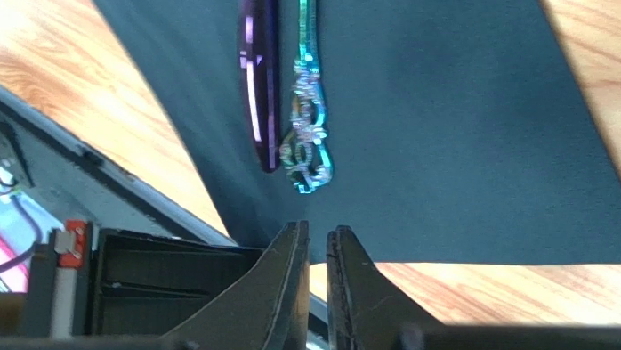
Out of the paper napkin at pixel (397, 90) and the spot at pixel (357, 177), which is closer in?
=> paper napkin at pixel (397, 90)
At what distance from the camera does the spot at pixel (63, 206) appear (centimeters)?
=> 51
What is the distance between the camera and the spot at pixel (133, 191) (centimeters)?
=> 41
How far away does the spot at pixel (570, 289) sit from the point where this was shot (centimeters)?
=> 19
how far is the paper napkin at pixel (397, 90) from the spot at pixel (63, 206) in real life
Give it in centimeters.
=> 41
